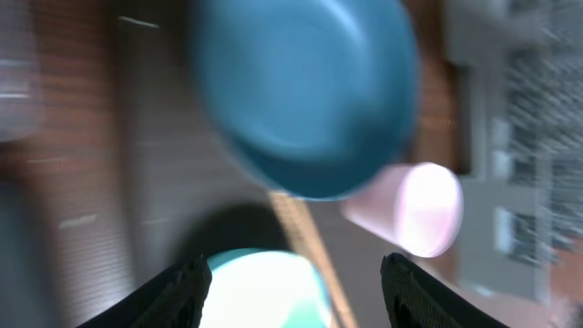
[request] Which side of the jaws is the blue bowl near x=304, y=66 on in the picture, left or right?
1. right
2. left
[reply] 1. right
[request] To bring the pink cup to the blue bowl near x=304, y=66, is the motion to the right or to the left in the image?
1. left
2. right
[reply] 1. left
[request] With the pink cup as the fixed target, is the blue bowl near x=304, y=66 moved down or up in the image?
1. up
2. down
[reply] 2. down
